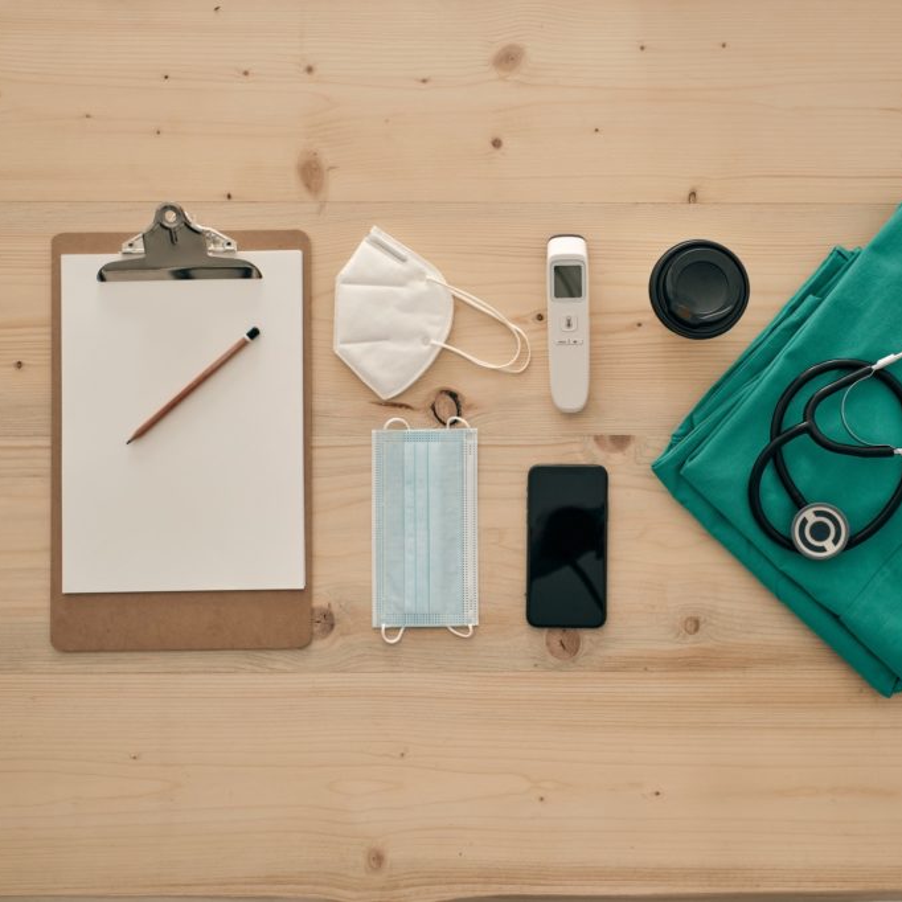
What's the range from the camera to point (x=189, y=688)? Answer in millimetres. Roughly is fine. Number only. 903
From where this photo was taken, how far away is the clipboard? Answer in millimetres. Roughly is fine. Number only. 897
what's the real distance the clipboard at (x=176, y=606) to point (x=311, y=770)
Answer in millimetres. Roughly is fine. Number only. 187
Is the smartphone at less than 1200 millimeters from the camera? Yes.
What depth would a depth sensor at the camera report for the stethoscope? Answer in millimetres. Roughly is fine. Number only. 859
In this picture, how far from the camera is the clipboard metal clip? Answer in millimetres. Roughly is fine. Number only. 888
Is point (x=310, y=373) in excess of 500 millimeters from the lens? Yes.
